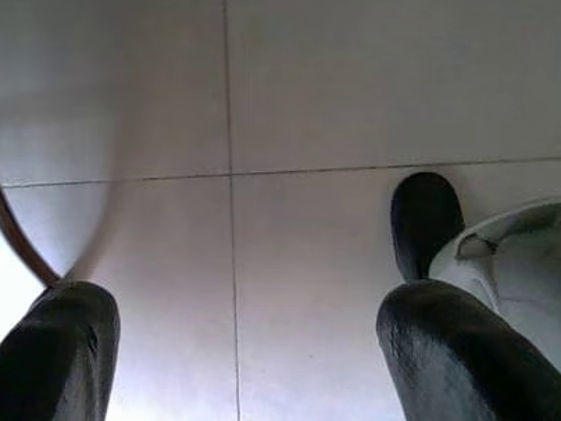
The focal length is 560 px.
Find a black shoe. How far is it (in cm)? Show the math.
Location: (426, 214)
Edges: (392, 230), (462, 219)
Span in the image = √((462 − 392)² + (230 − 219)²) = 71 px
True span ≈ 7.0 cm
Depth = focal length × true span / span in the image = 560 × 7.0 / 71 = 55.2 cm
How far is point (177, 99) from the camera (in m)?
0.668
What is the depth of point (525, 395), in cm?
6.5
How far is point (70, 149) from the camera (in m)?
0.703
